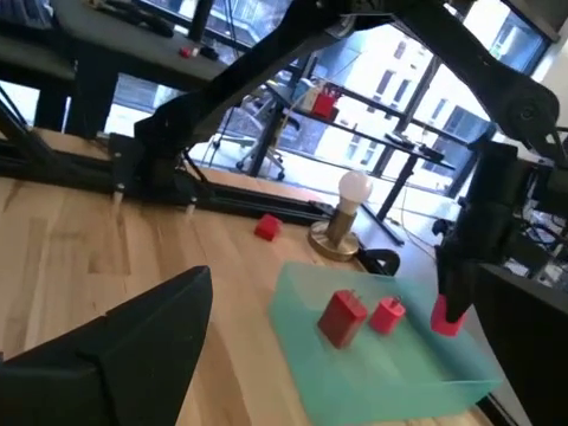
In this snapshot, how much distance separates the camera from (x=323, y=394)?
13.98 inches

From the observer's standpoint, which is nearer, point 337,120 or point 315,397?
point 315,397

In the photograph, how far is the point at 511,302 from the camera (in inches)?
3.35

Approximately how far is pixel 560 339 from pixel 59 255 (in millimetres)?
473

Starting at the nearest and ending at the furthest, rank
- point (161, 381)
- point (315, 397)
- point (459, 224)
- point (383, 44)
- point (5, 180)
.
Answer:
1. point (161, 381)
2. point (315, 397)
3. point (459, 224)
4. point (5, 180)
5. point (383, 44)

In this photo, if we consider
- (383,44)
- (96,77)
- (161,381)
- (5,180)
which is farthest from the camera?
(383,44)

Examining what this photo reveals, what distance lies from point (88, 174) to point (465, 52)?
51.2 cm

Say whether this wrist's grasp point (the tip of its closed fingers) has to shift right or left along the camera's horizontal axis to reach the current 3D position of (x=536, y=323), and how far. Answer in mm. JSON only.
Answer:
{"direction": "right", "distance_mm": 34}

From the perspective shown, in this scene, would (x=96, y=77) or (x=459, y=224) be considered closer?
(x=459, y=224)

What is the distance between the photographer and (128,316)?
0.247 ft

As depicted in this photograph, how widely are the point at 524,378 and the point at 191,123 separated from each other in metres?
0.533

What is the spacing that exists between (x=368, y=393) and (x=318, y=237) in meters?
0.362

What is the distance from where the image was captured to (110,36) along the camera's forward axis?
86.1 centimetres

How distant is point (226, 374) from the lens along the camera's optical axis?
383mm

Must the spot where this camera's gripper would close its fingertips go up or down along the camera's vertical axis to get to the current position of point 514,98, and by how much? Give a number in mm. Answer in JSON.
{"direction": "up", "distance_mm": 136}

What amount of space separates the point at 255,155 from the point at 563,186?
99.61 inches

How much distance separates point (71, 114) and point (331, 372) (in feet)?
2.627

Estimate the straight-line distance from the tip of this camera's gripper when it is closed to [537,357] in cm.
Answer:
4.8

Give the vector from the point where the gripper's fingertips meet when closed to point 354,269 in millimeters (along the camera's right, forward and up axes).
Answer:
(108, 571, -82)

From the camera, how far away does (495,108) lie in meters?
0.381

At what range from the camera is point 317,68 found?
11.185 feet

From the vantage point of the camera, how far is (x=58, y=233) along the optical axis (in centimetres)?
46.4

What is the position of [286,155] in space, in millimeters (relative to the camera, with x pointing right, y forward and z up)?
(37, 3558, 531)

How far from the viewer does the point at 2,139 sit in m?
0.566

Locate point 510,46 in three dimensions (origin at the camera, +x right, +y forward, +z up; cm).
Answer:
(256.6, 411.3, 188.4)

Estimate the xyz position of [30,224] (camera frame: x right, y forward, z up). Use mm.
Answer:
(-290, 460, -13)
